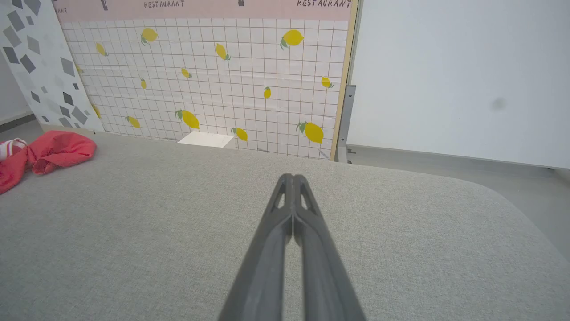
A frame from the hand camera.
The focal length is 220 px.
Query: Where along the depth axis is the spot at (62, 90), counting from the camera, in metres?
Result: 1.129
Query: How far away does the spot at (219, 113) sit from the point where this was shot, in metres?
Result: 1.004
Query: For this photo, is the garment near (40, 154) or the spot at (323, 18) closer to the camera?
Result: garment near (40, 154)
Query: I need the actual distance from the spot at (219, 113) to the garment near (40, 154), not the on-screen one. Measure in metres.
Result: 0.664
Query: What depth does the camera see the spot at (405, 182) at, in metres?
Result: 0.404
